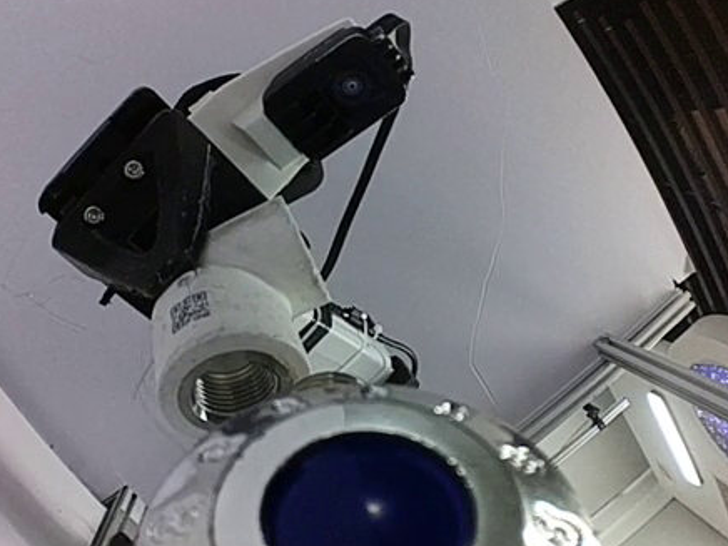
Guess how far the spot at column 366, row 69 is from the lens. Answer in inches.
The depth is 8.1 in.
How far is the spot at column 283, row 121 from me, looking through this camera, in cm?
Roughly 21.3 cm.
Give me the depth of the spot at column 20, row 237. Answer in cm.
Approximately 68.4 cm.
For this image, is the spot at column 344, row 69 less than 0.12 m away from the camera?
nope
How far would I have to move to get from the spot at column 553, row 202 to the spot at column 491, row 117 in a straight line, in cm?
About 15.4 cm.
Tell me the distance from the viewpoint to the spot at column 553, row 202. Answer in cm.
79.6 cm or so.
